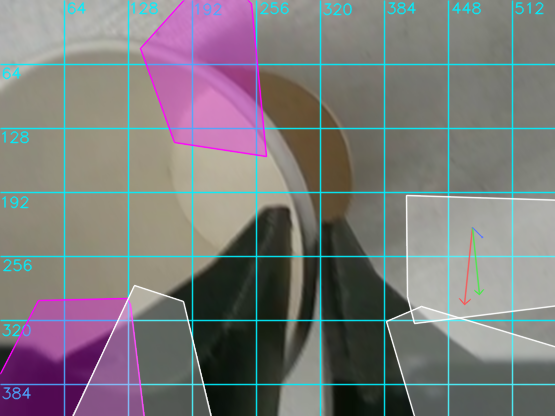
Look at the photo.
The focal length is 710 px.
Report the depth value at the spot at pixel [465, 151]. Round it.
23 cm
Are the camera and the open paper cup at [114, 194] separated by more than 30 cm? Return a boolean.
false
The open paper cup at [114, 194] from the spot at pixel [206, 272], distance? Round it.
11 cm
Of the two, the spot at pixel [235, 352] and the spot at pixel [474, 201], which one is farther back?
the spot at pixel [474, 201]
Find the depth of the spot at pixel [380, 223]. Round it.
24 cm
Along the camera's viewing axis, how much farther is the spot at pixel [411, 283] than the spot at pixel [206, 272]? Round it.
14 cm
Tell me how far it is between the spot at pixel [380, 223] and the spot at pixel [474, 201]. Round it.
3 cm
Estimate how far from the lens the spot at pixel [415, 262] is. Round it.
24 cm
